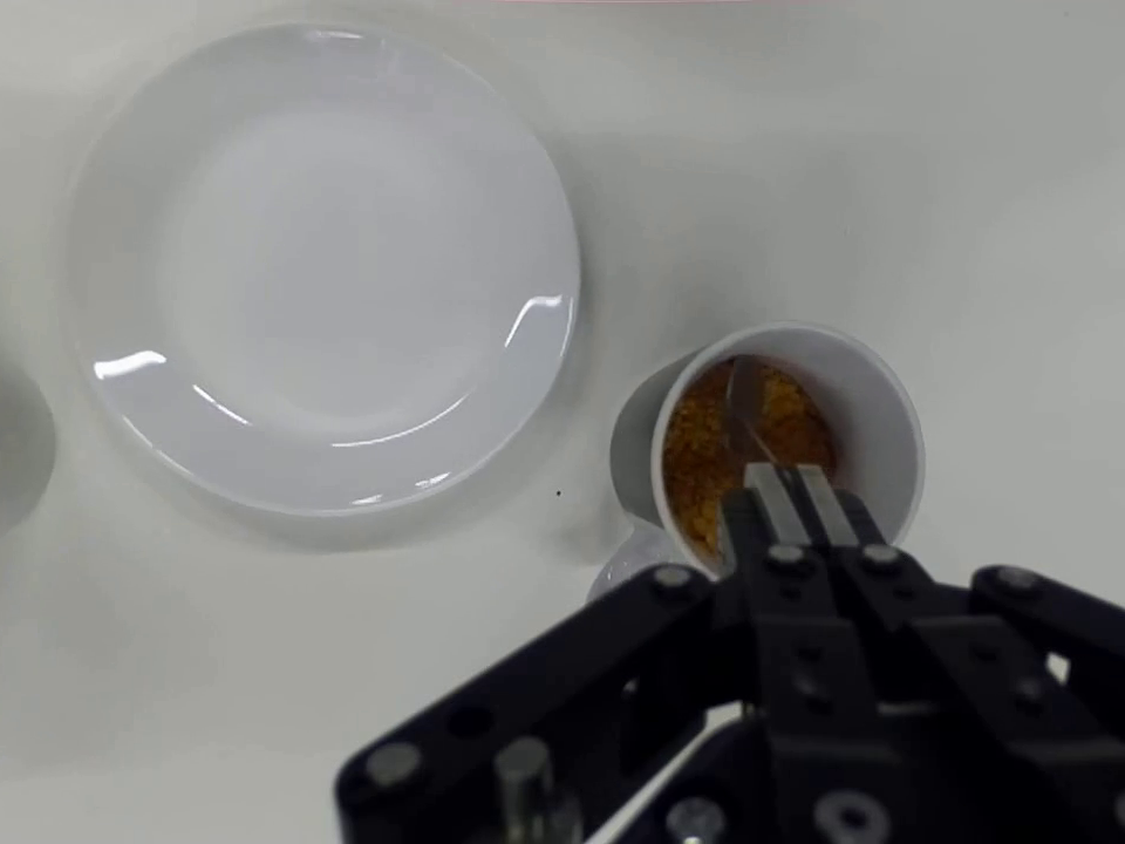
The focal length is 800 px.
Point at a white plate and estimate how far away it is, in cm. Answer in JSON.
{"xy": [325, 238], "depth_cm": 31.8}
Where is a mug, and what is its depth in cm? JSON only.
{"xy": [898, 455], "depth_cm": 26.8}
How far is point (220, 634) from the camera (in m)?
0.31
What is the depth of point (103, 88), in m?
0.31
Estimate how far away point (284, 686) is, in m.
0.31
